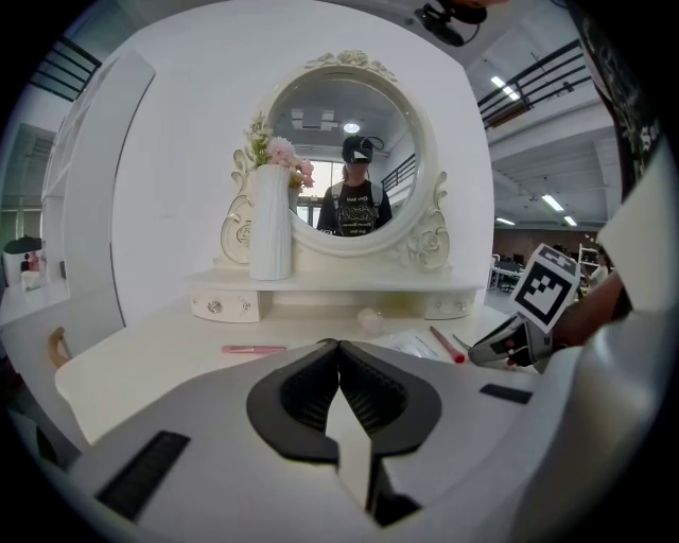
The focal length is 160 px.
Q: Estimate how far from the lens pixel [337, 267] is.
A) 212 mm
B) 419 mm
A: B
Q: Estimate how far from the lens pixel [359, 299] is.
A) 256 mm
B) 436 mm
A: B
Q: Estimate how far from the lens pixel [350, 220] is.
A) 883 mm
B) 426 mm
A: B
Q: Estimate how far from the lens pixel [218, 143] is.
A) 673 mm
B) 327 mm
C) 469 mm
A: B
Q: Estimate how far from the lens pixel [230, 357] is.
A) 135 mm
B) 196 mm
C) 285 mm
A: B
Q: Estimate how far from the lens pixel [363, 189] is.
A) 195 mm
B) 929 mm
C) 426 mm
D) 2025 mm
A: C
